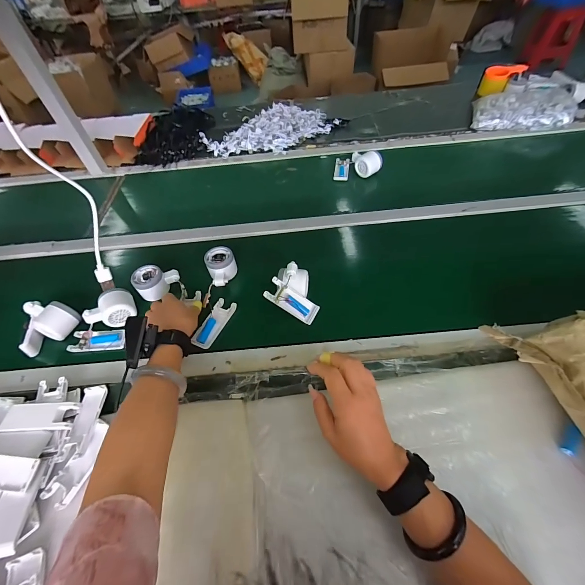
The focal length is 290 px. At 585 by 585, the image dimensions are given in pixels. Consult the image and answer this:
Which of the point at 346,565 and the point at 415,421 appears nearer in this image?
the point at 346,565

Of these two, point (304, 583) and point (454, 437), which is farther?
point (454, 437)

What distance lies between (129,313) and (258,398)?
0.967ft

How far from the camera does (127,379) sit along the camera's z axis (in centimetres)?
38.3

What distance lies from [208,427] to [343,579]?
23.6cm

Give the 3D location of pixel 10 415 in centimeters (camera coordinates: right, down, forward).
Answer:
(-42.1, 18.3, 42.9)

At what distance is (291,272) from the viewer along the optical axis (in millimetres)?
508

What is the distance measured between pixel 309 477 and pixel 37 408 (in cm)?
42.0

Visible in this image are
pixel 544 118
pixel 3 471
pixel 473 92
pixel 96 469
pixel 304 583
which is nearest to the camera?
pixel 96 469

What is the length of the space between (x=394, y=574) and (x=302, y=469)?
144 millimetres

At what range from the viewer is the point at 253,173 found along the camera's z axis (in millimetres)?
854

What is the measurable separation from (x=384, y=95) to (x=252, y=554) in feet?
4.485

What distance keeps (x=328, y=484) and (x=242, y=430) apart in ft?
0.447

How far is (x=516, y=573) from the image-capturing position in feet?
0.906

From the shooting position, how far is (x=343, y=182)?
81.4cm

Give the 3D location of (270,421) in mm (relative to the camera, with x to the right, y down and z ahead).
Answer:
(-33, 191, 427)

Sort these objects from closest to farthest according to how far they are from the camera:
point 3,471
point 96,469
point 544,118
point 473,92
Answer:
point 96,469
point 3,471
point 544,118
point 473,92

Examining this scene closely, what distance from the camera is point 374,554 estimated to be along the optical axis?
0.340 meters

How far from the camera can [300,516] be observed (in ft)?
1.198

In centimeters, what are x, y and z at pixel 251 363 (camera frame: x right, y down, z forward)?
(-7.0, 12.1, 48.7)

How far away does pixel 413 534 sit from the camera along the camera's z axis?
29.8 cm

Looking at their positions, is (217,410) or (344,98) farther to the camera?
(344,98)

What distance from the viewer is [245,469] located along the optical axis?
0.387m
